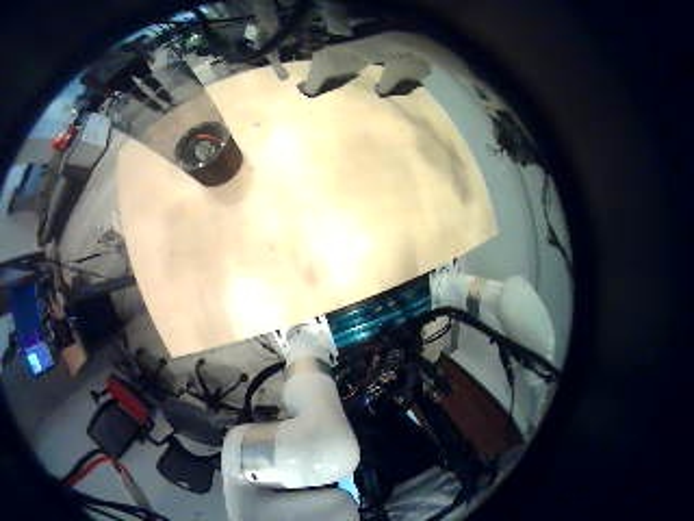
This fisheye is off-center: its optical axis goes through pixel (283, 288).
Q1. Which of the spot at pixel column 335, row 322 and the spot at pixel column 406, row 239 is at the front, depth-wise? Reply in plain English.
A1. Going with the spot at pixel column 406, row 239.

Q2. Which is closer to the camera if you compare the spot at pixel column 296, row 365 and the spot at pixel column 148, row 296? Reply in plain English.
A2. It looks like the spot at pixel column 296, row 365 is nearer.

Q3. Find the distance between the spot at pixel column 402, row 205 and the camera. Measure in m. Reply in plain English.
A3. Roughly 0.293 metres.

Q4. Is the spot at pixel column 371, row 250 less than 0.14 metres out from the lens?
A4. No

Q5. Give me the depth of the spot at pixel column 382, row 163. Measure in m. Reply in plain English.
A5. It's 0.275 metres away.

